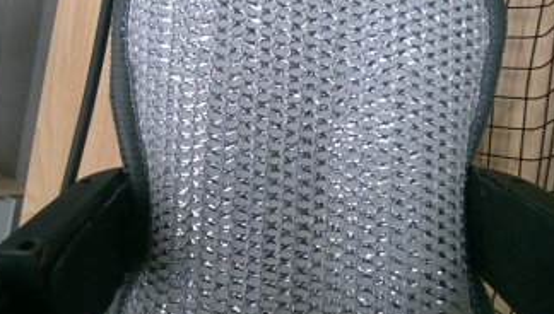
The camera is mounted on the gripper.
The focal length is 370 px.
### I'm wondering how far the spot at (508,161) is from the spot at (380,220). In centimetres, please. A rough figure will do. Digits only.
12

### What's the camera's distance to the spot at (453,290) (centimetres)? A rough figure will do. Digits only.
8

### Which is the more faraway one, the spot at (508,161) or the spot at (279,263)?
spot at (508,161)

